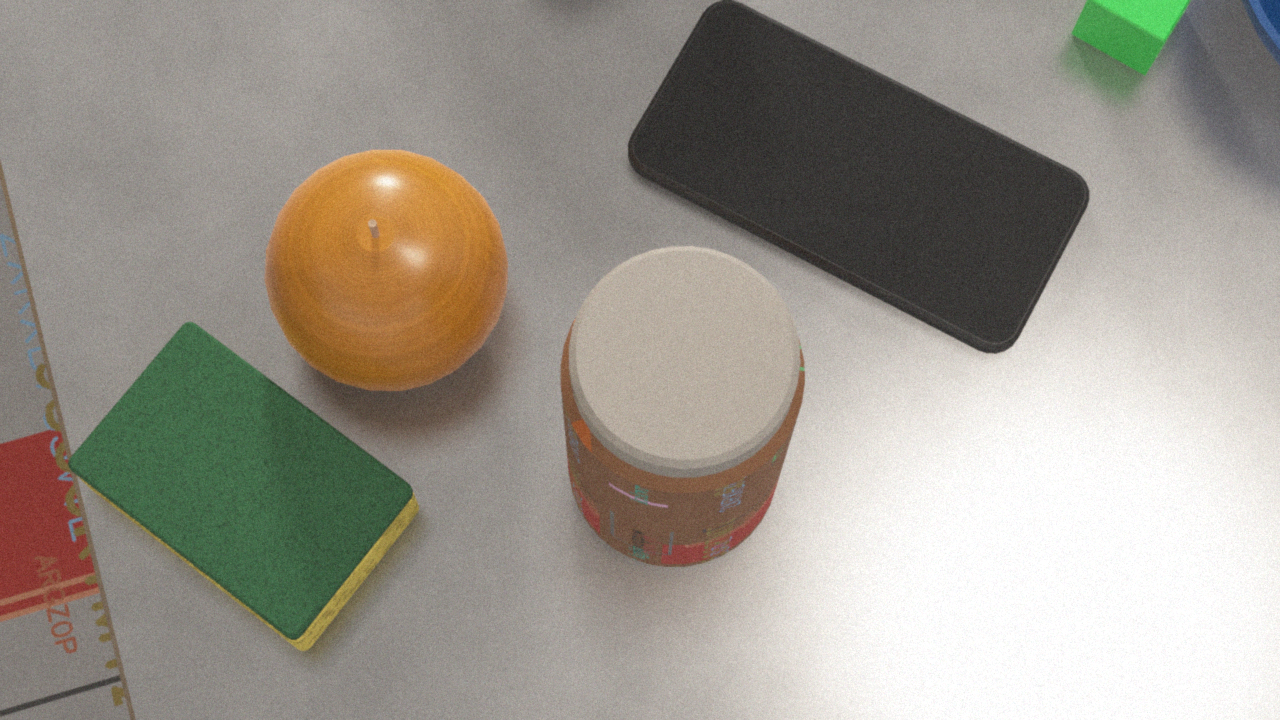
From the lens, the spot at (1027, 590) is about 0.738m away.
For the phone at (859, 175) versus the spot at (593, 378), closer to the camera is the spot at (593, 378).
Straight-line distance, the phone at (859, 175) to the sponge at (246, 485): 0.231m.
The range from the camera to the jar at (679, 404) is 0.613m.
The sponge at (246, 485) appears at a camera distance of 0.715m.
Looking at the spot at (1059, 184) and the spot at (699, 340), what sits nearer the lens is the spot at (699, 340).
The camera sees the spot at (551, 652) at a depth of 0.731m.
